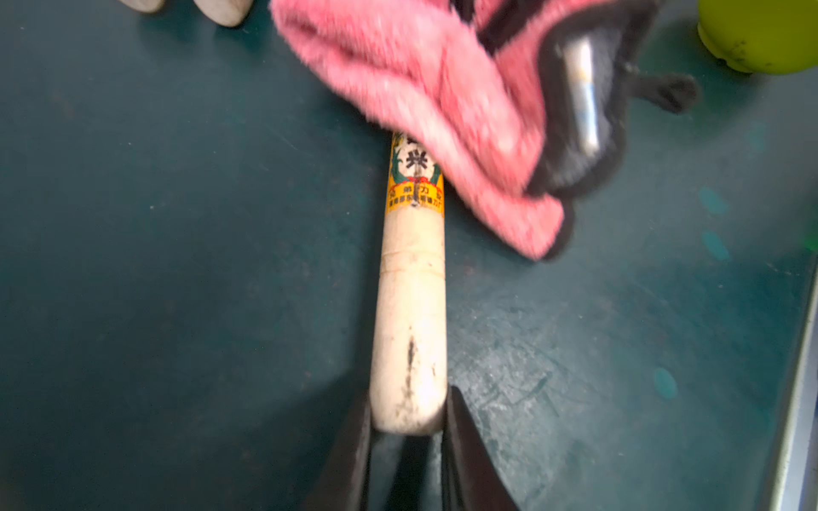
How far forward must the end effector still travel before its fingertips draw level with the pink fuzzy rag at 398,55, in mm? No need to be exact. ~45mm
Is the gripper lined up with the pink fuzzy rag at 398,55 to within 40mm? no
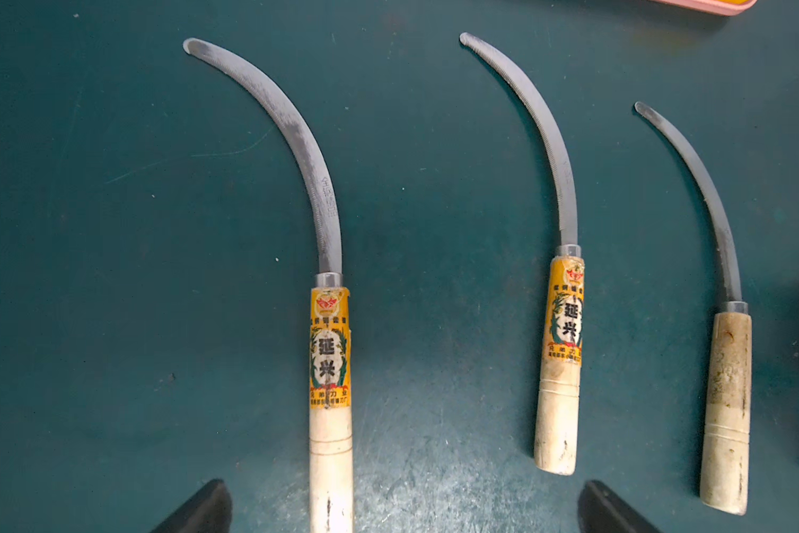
How far forward must the end effector still travel before its fingertips draw level with the small grey-bladed sickle at 254,80, in mm? No need to be exact. ~190mm
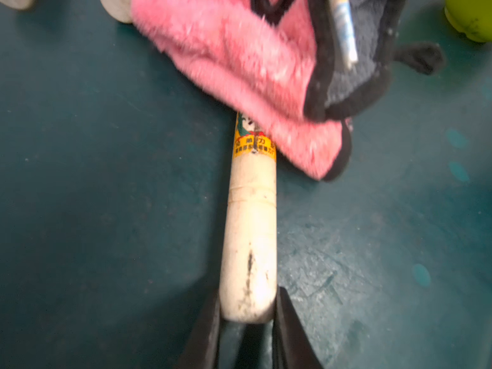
How far forward must the end effector still travel before its fingertips draw level with the pink fuzzy rag at 249,61, in mm? No need to be exact. ~40mm
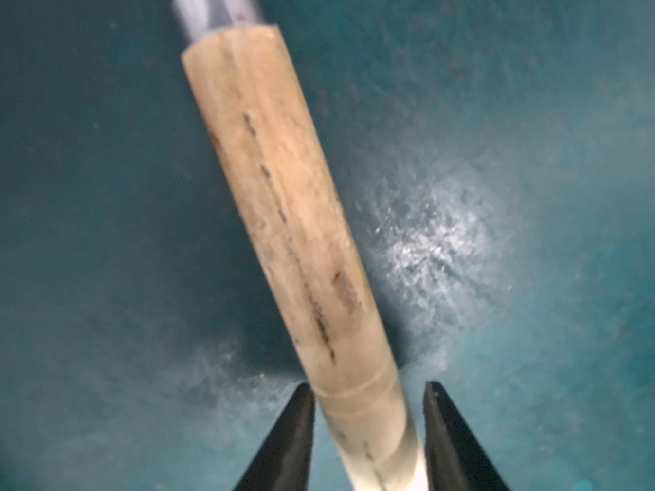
How far forward must the end effector still travel before its fingertips draw level with the handle at 239,65, in mm? No need to be exact. ~6mm
